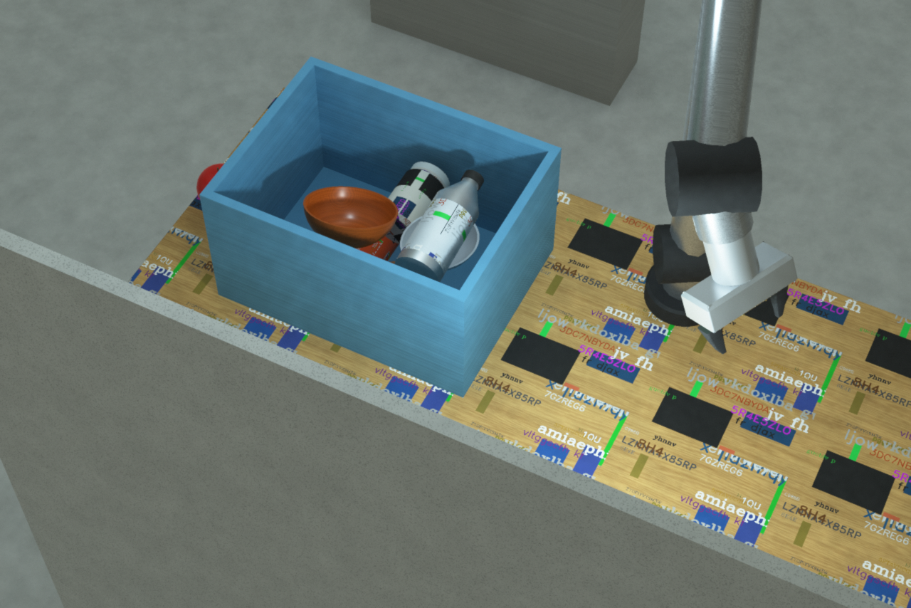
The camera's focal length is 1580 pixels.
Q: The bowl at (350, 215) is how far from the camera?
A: approximately 2.26 m
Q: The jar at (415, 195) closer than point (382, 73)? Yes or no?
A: yes
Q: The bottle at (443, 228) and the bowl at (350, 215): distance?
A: approximately 0.19 m
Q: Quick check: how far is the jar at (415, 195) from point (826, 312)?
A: approximately 0.62 m
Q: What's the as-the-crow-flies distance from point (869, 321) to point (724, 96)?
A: approximately 0.67 m
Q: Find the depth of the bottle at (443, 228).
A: approximately 2.13 m
